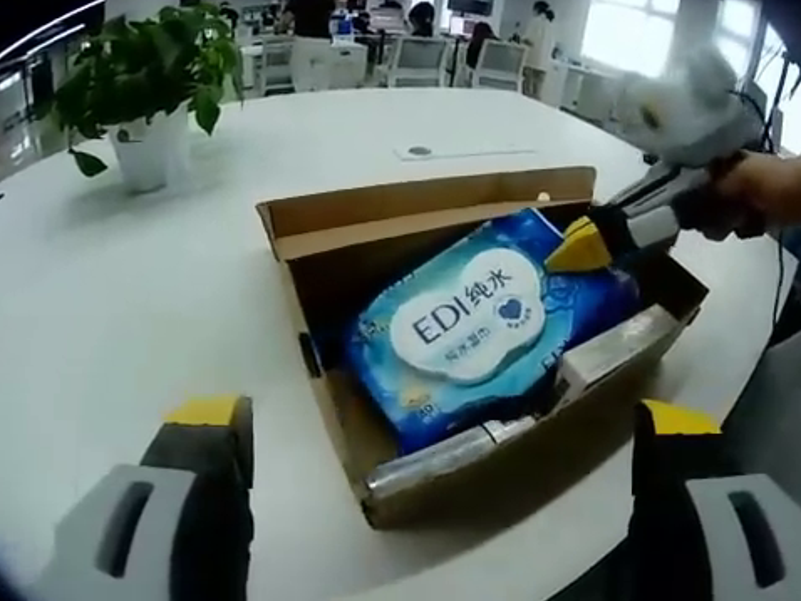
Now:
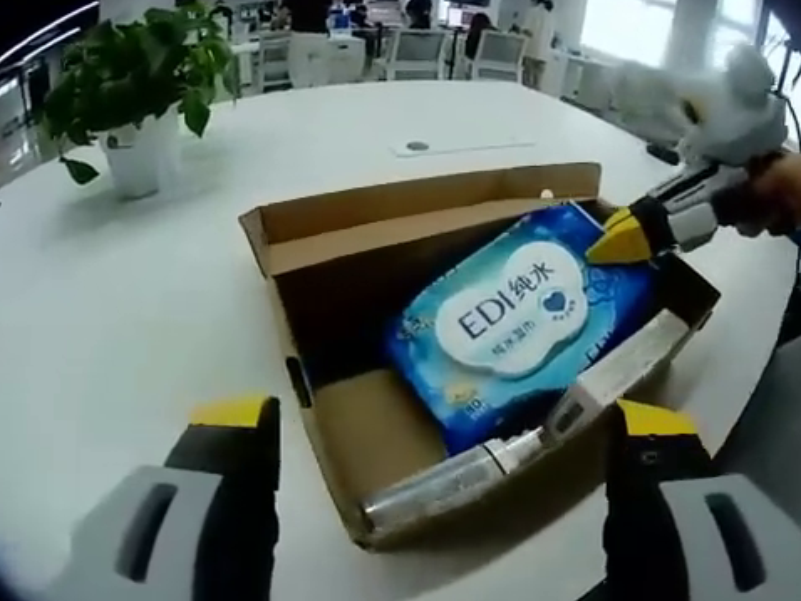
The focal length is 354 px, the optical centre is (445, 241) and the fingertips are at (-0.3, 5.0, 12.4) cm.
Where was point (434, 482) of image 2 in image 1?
[433, 458]
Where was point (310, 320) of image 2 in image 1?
[315, 303]
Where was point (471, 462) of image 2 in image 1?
[471, 441]
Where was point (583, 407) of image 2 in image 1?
[570, 383]
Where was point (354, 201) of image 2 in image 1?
[356, 200]
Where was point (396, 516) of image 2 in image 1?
[396, 485]
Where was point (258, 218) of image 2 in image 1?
[268, 211]
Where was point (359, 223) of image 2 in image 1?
[362, 220]
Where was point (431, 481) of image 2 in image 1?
[428, 458]
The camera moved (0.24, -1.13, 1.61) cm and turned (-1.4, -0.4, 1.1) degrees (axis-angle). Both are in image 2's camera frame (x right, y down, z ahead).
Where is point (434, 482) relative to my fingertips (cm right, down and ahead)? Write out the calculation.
In image 1: (433, 458)
Lens distortion: too large to triangulate
Estimated depth ~ 15.8 cm
Right of the camera ~ -0.6 cm
Down from the camera ~ 13.0 cm
From the fingertips = (right, down, depth) - fingertips = (-0.6, 13.0, 15.8) - (-0.3, 5.0, 12.4) = (-0.3, 8.0, 3.4) cm
Between the fingers? no
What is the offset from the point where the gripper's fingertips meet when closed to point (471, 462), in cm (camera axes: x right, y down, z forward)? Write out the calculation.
In image 1: (471, 441)
Lens distortion: too large to triangulate
Estimated depth ~ 17.0 cm
Right of the camera ~ 1.5 cm
Down from the camera ~ 12.4 cm
From the fingertips = (right, down, depth) - fingertips = (1.5, 12.4, 17.0) - (-0.3, 5.0, 12.4) = (1.8, 7.4, 4.6) cm
Between the fingers? no
